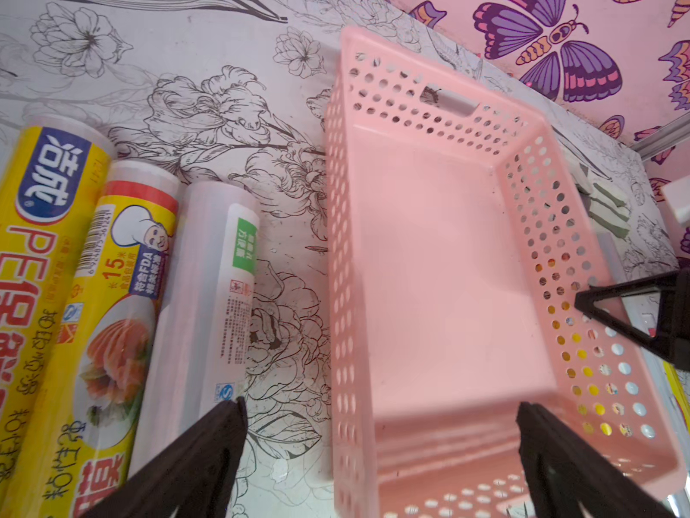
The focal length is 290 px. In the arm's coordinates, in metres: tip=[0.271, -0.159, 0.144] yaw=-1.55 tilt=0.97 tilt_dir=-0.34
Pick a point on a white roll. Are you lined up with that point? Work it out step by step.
White roll: pixel (202, 335)
Going straight down, the gripper lands at: (298, 403)
Gap right in the image ≈ -0.064 m
Gap up in the image ≈ 0.034 m
Image right, in the arm's axes = (cos(yaw), sin(yaw)) = (cos(-1.55), sin(-1.55)) = (0.021, -1.000)
Image up, in the arm's axes = (-sin(yaw), cos(yaw)) = (1.000, 0.021)
Move = gap right × image right + gap up × image up = -0.064 × (0.021, -1.000) + 0.034 × (1.000, 0.021) = (0.033, 0.065) m
Target = tip + move = (0.271, -0.159) + (0.033, 0.065) = (0.304, -0.094) m
Length of the move = √(0.033² + 0.065²) = 0.073 m
Lined up (within 0.02 m)? 0.073 ≥ 0.02, so no
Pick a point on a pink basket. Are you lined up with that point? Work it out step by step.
Pink basket: pixel (461, 331)
Going straight down, the gripper lands at: (298, 403)
Gap right in the image ≈ 0.143 m
Gap up in the image ≈ 0.054 m
Image right, in the arm's axes = (cos(yaw), sin(yaw)) = (cos(-1.55), sin(-1.55)) = (0.021, -1.000)
Image up, in the arm's axes = (-sin(yaw), cos(yaw)) = (1.000, 0.021)
Move = gap right × image right + gap up × image up = 0.143 × (0.021, -1.000) + 0.054 × (1.000, 0.021) = (0.057, -0.142) m
Target = tip + move = (0.271, -0.159) + (0.057, -0.142) = (0.328, -0.301) m
Length of the move = √(0.057² + (-0.142)²) = 0.153 m
Lined up (within 0.02 m)? 0.153 ≥ 0.02, so no
